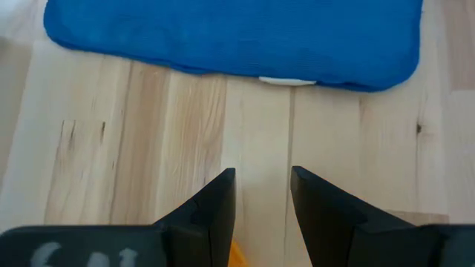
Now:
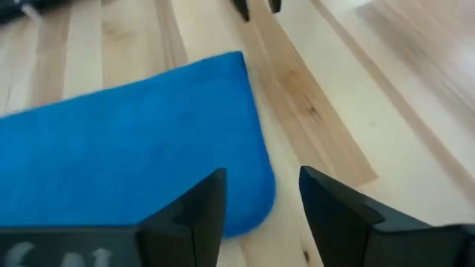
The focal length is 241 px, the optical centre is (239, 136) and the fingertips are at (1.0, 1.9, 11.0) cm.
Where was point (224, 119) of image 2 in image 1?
out of view
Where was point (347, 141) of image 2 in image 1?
out of view
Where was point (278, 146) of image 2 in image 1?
[433, 27]
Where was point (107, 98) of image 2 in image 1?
out of view
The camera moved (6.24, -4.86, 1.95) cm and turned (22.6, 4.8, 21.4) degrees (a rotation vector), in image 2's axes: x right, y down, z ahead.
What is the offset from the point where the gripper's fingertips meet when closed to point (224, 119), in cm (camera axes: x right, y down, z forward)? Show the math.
In image 1: out of view, so can't triangulate
Depth ≈ 17.8 cm
Right of the camera = (x − centre x) × depth / focal length = (224 − 239) × 17.8 / 241 = -1.1 cm
Down from the camera = (y − centre y) × depth / focal length = (119 − 136) × 17.8 / 241 = -1.3 cm
Offset = (right, down, depth) − fingertips = (-1.1, -1.3, 17.8) − (1.0, 1.9, 11.0) = (-2.1, -3.2, 6.8) cm
Between the fingers? no
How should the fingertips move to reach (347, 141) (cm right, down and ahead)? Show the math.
In image 1: out of view, so can't triangulate
Depth ≈ 15.2 cm
Right of the camera = (x − centre x) × depth / focal length = (347 − 239) × 15.2 / 241 = 6.8 cm
Down from the camera = (y − centre y) × depth / focal length = (141 − 136) × 15.2 / 241 = 0.3 cm
Offset = (right, down, depth) − fingertips = (6.8, 0.3, 15.2) − (1.0, 1.9, 11.0) = (5.8, -1.6, 4.2) cm
Between the fingers? no
